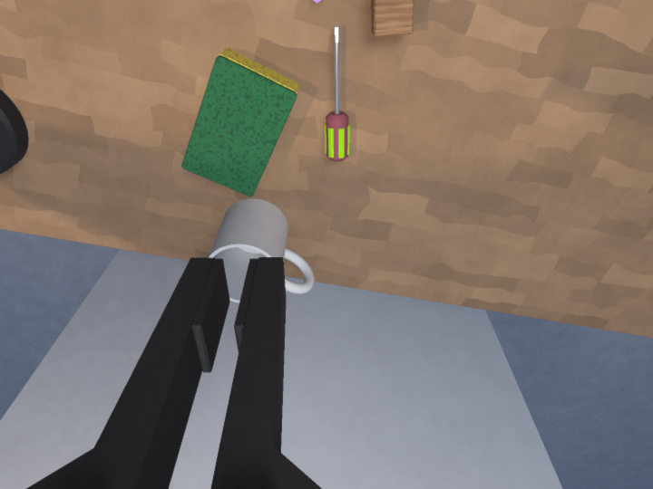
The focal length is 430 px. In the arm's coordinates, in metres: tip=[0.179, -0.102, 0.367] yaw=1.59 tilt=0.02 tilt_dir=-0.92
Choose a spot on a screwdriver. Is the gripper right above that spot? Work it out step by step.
Screwdriver: at (336, 118)
Spot straight below the gripper: (303, 45)
Gap right in the picture ≈ 0.027 m
Gap up in the picture ≈ -0.052 m
Picture right, in the arm's axes = (cos(yaw), sin(yaw)) = (cos(1.59), sin(1.59)) = (-0.019, 1.000)
Picture up, in the arm's axes = (-sin(yaw), cos(yaw)) = (-1.000, -0.019)
Move = gap right × picture right + gap up × picture up = 0.027 × (-0.019, 1.000) + (-0.052) × (-1.000, -0.019) = (0.051, 0.028) m
Goal = tip + move = (0.179, -0.102) + (0.051, 0.028) = (0.230, -0.074) m
Length of the move = √(0.051² + 0.028²) = 0.058 m
Lined up (within 0.02 m)? 0.058 ≥ 0.02, so no
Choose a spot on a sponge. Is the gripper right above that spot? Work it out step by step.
Sponge: at (238, 122)
Spot straight below the gripper: (303, 45)
Gap right in the picture ≈ -0.050 m
Gap up in the picture ≈ -0.049 m
Picture right, in the arm's axes = (cos(yaw), sin(yaw)) = (cos(1.59), sin(1.59)) = (-0.019, 1.000)
Picture up, in the arm's axes = (-sin(yaw), cos(yaw)) = (-1.000, -0.019)
Move = gap right × picture right + gap up × picture up = -0.050 × (-0.019, 1.000) + (-0.049) × (-1.000, -0.019) = (0.050, -0.049) m
Goal = tip + move = (0.179, -0.102) + (0.050, -0.049) = (0.229, -0.151) m
Length of the move = √(0.050² + (-0.049)²) = 0.070 m
Lined up (within 0.02 m)? 0.070 ≥ 0.02, so no
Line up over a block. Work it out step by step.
Block: at (392, 17)
Spot straight below the gripper: (303, 45)
Gap right in the picture ≈ 0.064 m
Gap up in the picture ≈ 0.023 m
Picture right, in the arm's axes = (cos(yaw), sin(yaw)) = (cos(1.59), sin(1.59)) = (-0.019, 1.000)
Picture up, in the arm's axes = (-sin(yaw), cos(yaw)) = (-1.000, -0.019)
Move = gap right × picture right + gap up × picture up = 0.064 × (-0.019, 1.000) + 0.023 × (-1.000, -0.019) = (-0.024, 0.064) m
Goal = tip + move = (0.179, -0.102) + (-0.024, 0.064) = (0.155, -0.038) m
Length of the move = √((-0.024)² + 0.064²) = 0.068 m
Lined up already (within 0.02 m)? 0.068 ≥ 0.02, so no
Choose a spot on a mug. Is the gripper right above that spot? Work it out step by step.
Mug: at (260, 235)
Spot straight below the gripper: (303, 45)
Gap right in the picture ≈ -0.038 m
Gap up in the picture ≈ -0.139 m
Picture right, in the arm's axes = (cos(yaw), sin(yaw)) = (cos(1.59), sin(1.59)) = (-0.019, 1.000)
Picture up, in the arm's axes = (-sin(yaw), cos(yaw)) = (-1.000, -0.019)
Move = gap right × picture right + gap up × picture up = -0.038 × (-0.019, 1.000) + (-0.139) × (-1.000, -0.019) = (0.140, -0.035) m
Goal = tip + move = (0.179, -0.102) + (0.140, -0.035) = (0.319, -0.137) m
Length of the move = √(0.140² + (-0.035)²) = 0.144 m
Lined up (within 0.02 m)? 0.144 ≥ 0.02, so no
